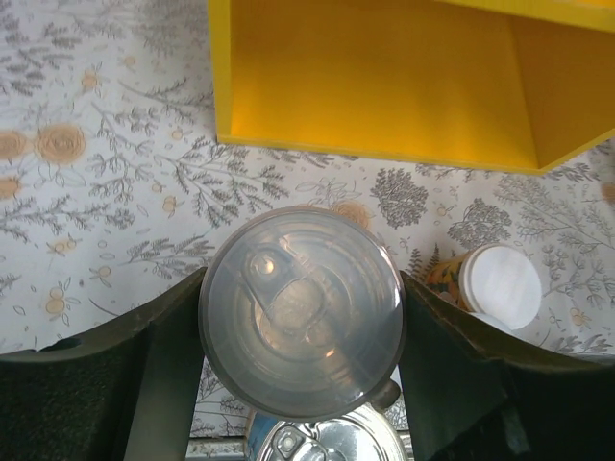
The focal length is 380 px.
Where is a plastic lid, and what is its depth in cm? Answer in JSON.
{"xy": [302, 314], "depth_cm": 11.0}
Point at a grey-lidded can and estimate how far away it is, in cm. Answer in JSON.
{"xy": [357, 436], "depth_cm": 20.0}
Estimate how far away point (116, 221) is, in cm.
31.0
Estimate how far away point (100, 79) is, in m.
0.340
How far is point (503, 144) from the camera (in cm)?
39.3
